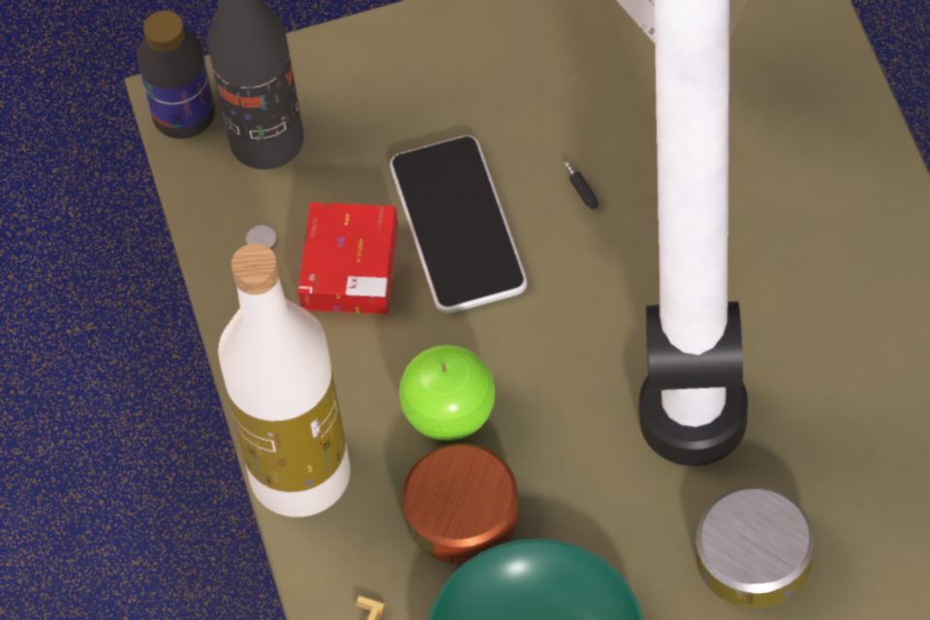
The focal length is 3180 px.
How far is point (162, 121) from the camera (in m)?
2.520
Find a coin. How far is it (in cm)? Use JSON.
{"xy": [262, 236], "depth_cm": 248.1}
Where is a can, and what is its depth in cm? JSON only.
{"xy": [755, 547], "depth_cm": 228.4}
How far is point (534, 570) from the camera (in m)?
2.308
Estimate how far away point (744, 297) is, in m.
2.431
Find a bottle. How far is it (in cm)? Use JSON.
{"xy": [282, 393], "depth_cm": 219.7}
